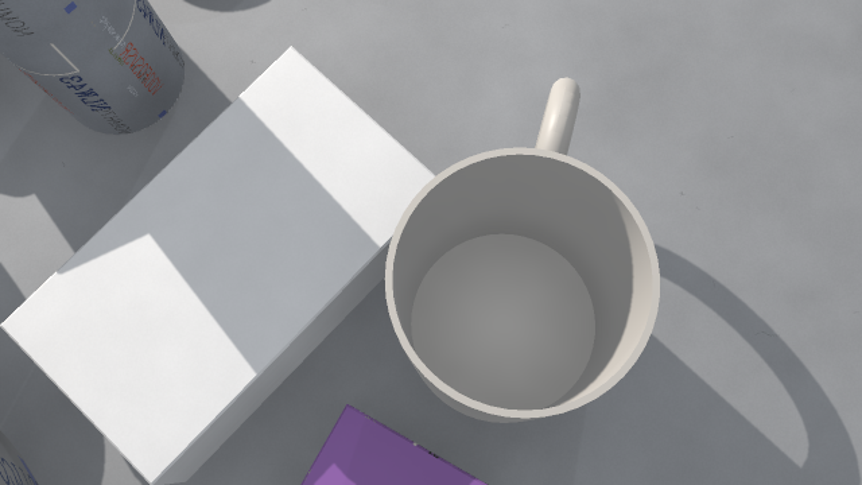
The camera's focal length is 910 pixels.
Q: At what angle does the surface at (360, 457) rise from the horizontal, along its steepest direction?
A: 0°
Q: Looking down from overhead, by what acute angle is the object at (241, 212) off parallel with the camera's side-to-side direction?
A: 47°
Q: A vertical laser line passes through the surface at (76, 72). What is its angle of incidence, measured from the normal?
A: 90°
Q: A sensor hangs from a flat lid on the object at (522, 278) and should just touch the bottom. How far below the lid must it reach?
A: 0.097 m
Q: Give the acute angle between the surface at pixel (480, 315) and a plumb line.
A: 90°
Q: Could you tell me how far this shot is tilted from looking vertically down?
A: 13°
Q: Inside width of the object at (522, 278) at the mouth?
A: 0.075 m
